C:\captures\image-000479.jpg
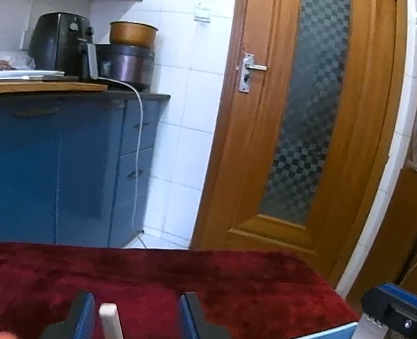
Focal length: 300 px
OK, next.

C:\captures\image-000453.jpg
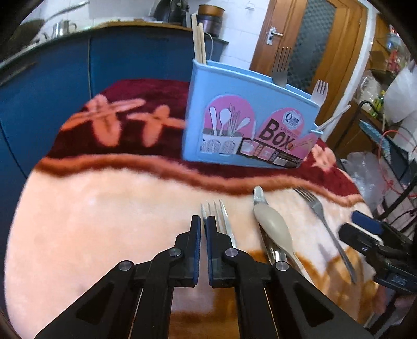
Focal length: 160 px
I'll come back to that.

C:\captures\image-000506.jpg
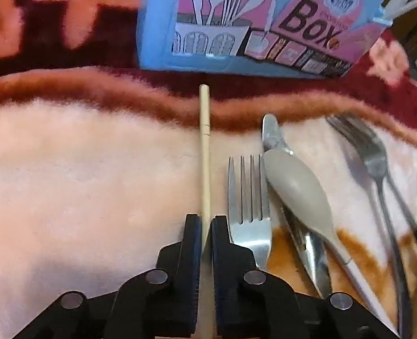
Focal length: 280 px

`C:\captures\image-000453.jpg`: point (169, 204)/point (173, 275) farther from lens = point (169, 204)
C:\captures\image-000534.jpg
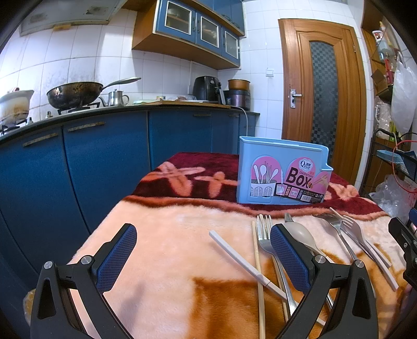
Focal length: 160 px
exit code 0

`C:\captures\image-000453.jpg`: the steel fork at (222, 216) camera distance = 0.4 feet
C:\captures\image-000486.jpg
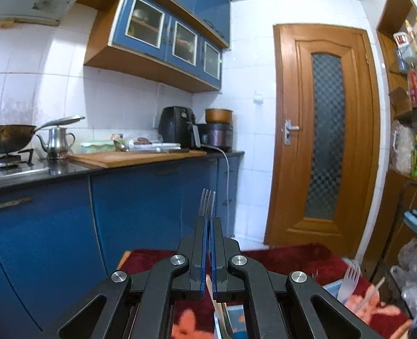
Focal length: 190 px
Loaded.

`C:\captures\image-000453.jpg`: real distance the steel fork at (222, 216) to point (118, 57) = 2.3 feet
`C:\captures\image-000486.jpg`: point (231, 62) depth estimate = 4.9 feet
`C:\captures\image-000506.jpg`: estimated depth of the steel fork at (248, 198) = 0.4 feet
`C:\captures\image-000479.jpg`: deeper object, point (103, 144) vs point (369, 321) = point (103, 144)
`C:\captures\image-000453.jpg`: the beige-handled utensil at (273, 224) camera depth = 0.4 feet
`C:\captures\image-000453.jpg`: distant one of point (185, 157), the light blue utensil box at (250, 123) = point (185, 157)
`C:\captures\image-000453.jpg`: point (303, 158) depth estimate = 0.7 feet
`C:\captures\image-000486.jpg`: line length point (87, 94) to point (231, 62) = 4.0 feet
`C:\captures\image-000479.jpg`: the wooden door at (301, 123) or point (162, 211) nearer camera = the wooden door at (301, 123)
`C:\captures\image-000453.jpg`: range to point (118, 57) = 1.4 feet
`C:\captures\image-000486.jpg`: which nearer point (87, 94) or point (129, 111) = point (87, 94)
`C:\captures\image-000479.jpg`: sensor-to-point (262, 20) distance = 4.1 feet
